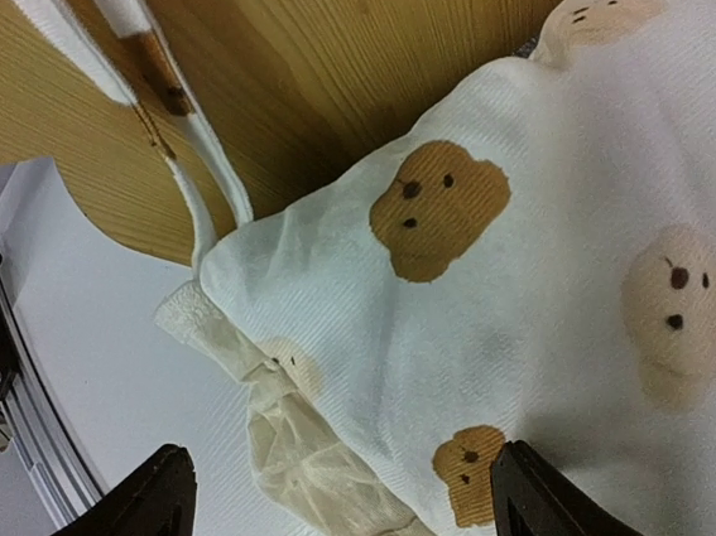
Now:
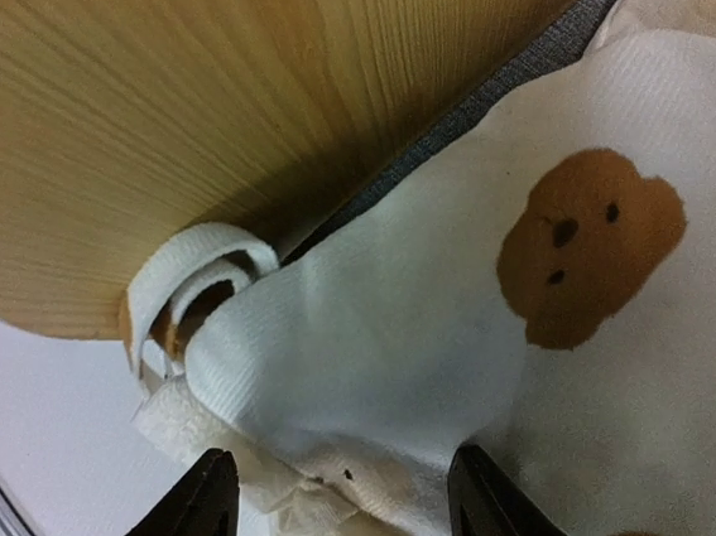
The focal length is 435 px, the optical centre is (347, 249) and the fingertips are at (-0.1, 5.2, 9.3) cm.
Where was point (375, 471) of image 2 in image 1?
[310, 365]
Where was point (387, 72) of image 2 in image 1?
[350, 92]
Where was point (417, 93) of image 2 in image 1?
[385, 105]
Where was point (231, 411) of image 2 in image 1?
[225, 303]
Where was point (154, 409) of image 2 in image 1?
[173, 301]
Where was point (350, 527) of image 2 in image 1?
[291, 406]
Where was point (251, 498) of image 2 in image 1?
[230, 368]
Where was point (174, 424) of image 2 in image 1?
[186, 312]
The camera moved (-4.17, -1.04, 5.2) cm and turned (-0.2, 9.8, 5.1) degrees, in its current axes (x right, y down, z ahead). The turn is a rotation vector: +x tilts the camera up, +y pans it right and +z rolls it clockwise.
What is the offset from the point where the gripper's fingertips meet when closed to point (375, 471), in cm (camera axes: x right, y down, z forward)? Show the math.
Same point in image 1: (310, 365)
Lens distortion: large, but it mostly cancels out here
Without the rotation = (310, 365) rotated by (0.2, -9.8, -5.1) degrees = (244, 373)
Shift in x = 244 - 375 = -131 px
Pixels from centre = 244 - 347 = -103 px
Depth = (focal length * move right - pixels from centre * move ahead) / shift = (435 * (-4.17) - (-103) * 5.2) / (-131) = (-1813.95 - (-535.6)) / (-131) = -1278.35 / (-131) = 9.8 cm
Right of the camera ~ 0.7 cm
Down from the camera ~ 5.5 cm
From the fingertips = (right, down, depth) - fingertips = (0.7, 5.5, 9.8) - (-0.1, 5.2, 9.3) = (0.8, 0.3, 0.5) cm
Would closing now pinch that exact spot? yes
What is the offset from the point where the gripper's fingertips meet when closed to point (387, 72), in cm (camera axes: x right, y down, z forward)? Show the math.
Same point in image 1: (350, 92)
Lens distortion: small
Without the rotation = (350, 92) rotated by (0.2, -9.8, -5.1) degrees = (261, 91)
Shift in x = 261 - 387 = -126 px
Pixels from centre = 261 - 347 = -86 px
Depth = (focal length * move right - pixels from centre * move ahead) / shift = (435 * (-4.17) - (-86) * 5.2) / (-126) = (-1813.95 - (-447.2)) / (-126) = -1366.75 / (-126) = 10.8 cm
Right of the camera ~ 1.0 cm
Down from the camera ~ -4.7 cm
From the fingertips = (right, down, depth) - fingertips = (1.0, -4.7, 10.8) - (-0.1, 5.2, 9.3) = (1.1, -9.9, 1.5) cm
Would closing now pinch that exact spot? no
